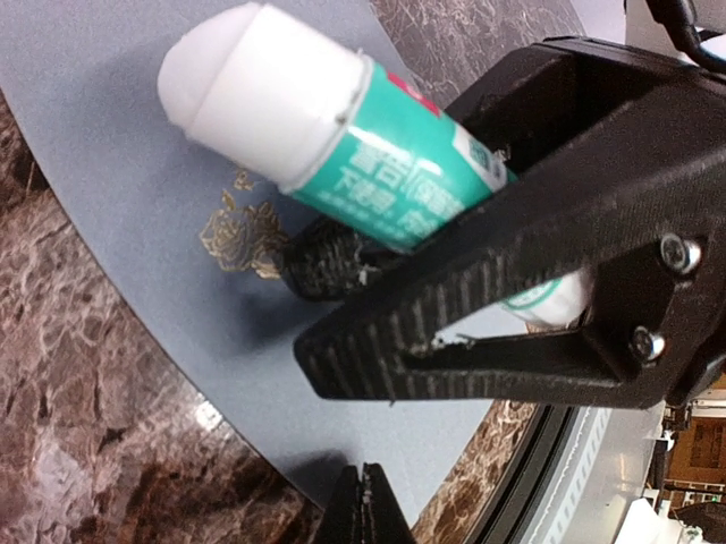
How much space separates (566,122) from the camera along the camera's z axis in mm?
76

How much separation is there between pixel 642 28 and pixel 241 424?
0.136m

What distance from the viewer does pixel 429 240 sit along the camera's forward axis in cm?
5.4

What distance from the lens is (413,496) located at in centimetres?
11.1

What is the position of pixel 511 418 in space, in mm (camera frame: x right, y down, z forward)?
(68, 63, 151)

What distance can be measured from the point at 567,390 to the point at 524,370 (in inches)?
0.44

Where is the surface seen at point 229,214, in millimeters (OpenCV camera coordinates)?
(-26, -13, 80)

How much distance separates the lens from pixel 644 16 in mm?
63

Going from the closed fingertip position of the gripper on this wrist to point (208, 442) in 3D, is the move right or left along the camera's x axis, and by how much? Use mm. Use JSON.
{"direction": "left", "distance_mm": 33}

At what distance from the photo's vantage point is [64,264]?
0.058m

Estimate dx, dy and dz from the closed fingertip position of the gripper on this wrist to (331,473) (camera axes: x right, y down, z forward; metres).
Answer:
(-0.008, -0.002, 0.000)

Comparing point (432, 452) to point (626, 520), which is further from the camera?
point (626, 520)

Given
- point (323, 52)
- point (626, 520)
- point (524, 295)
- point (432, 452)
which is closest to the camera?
point (323, 52)

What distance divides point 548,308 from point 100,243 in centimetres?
8.6

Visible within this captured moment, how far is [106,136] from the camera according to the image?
63mm

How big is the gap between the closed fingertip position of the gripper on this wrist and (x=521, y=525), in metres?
0.130

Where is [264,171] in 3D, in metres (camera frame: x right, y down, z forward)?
(-0.011, -0.013, 0.048)

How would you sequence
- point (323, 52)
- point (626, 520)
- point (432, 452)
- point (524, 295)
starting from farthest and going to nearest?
1. point (626, 520)
2. point (432, 452)
3. point (524, 295)
4. point (323, 52)

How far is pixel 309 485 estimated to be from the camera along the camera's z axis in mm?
88

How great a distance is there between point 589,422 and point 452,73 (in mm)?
225

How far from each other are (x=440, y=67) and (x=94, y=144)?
4.98 inches

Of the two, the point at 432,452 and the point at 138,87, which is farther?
the point at 432,452

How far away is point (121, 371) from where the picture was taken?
0.064 meters

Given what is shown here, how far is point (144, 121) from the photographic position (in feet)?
0.223

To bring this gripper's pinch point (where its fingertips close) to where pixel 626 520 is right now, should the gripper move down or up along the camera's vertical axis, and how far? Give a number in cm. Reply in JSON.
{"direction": "down", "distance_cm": 26.3}

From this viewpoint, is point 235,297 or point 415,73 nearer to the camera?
point 235,297
